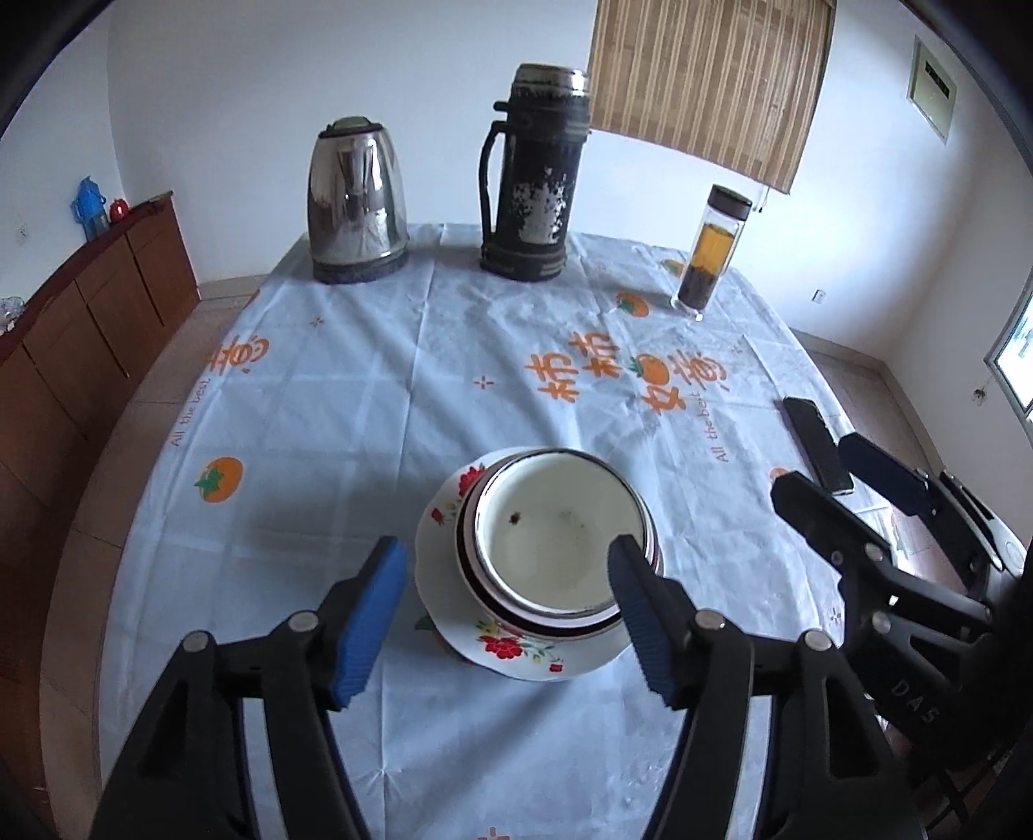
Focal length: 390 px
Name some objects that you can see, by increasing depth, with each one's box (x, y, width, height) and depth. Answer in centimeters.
white floral plate: [415, 447, 215, 234], 22.9 cm
black thermos flask: [479, 64, 111, 217], 36.9 cm
glass tea bottle: [672, 185, 80, 135], 41.0 cm
black smartphone: [782, 397, 72, 98], 42.1 cm
stainless steel electric kettle: [307, 116, 101, 167], 47.2 cm

